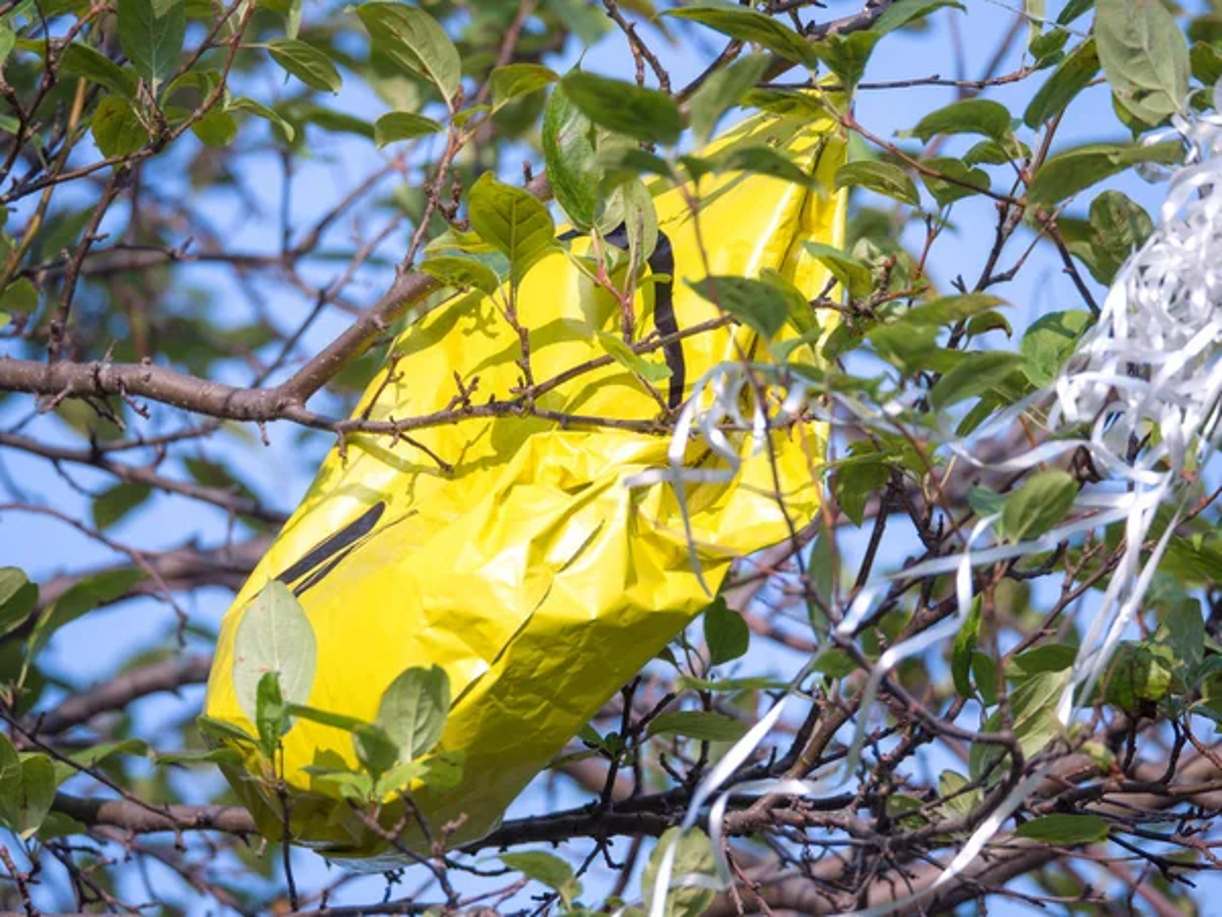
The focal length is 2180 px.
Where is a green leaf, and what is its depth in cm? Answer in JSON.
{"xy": [1094, 168], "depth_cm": 93.7}
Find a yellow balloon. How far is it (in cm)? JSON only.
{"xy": [530, 512], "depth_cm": 100.6}
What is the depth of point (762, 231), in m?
1.041
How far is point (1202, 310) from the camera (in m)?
0.925
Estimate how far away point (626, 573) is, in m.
0.979
